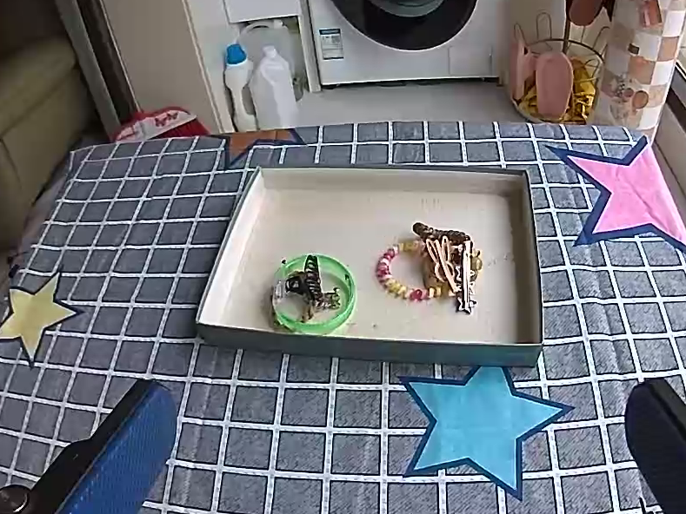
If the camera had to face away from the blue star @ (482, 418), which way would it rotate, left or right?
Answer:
left
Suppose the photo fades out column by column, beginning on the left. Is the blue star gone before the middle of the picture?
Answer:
no
